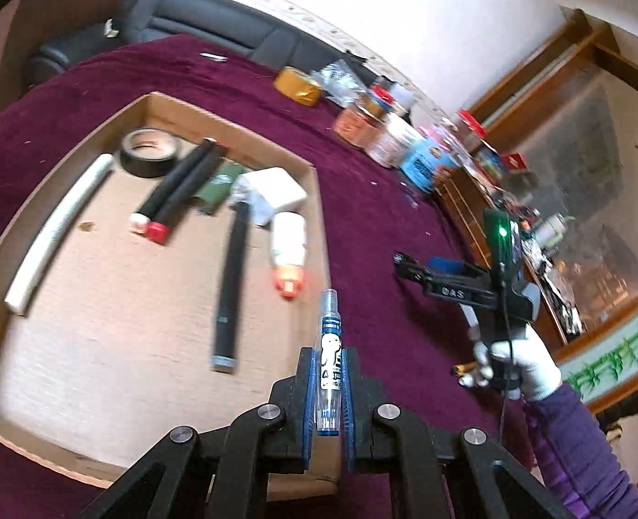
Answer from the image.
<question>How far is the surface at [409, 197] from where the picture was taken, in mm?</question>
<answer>566 millimeters.</answer>
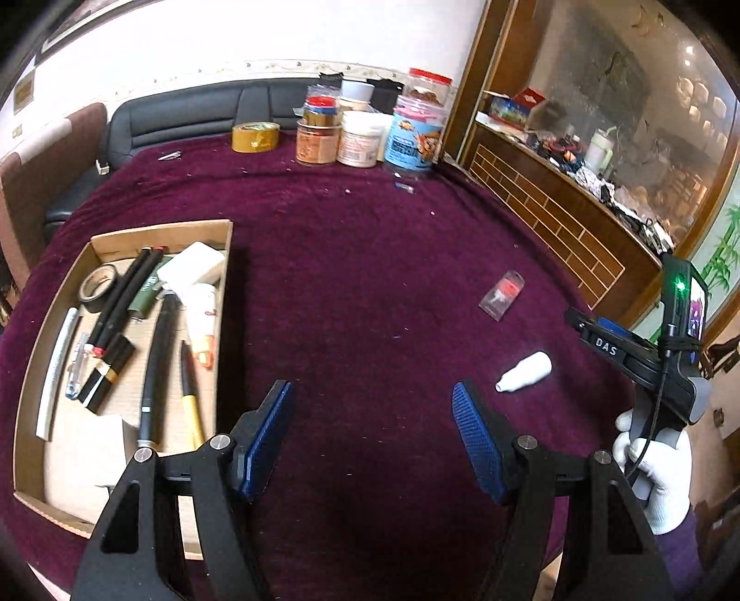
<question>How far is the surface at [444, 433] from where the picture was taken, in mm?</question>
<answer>206 millimeters.</answer>
